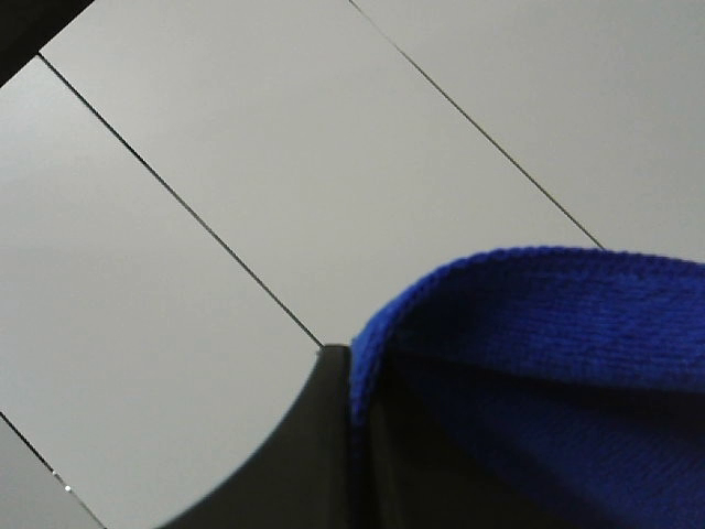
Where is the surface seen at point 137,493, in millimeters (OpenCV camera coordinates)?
(-286, 339, 736)

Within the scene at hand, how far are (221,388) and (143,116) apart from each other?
400mm

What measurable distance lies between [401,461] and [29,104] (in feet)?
2.885

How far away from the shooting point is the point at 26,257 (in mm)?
765

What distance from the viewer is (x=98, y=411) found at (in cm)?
74.5

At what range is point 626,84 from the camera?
2.637ft

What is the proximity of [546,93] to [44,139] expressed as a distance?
726 mm

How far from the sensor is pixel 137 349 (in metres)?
0.752

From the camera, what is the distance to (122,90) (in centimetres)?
78.6

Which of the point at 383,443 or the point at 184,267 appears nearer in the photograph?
the point at 383,443

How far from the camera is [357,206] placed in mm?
777

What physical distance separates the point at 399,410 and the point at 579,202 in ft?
2.566

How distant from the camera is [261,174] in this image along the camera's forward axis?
776 millimetres

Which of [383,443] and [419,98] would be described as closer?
[383,443]

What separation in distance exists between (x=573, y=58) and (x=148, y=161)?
634 millimetres

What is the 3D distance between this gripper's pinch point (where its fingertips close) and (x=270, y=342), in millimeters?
652

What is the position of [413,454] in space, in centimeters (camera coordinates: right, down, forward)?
(0.9, 3.0, 7.6)

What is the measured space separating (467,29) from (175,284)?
0.559 meters

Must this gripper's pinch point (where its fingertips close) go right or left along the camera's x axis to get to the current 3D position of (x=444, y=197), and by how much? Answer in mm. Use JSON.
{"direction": "right", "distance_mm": 136}

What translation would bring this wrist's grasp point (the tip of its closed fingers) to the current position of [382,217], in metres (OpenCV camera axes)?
(0.046, -0.065, 0.656)

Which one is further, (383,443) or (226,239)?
(226,239)

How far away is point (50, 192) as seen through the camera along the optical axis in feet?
2.536

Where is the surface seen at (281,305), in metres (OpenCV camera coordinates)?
(-0.097, 0.092, 0.764)

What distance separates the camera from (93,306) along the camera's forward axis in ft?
2.484

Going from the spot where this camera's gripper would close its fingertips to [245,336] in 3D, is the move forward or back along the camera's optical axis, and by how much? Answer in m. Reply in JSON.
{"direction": "forward", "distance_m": 0.633}
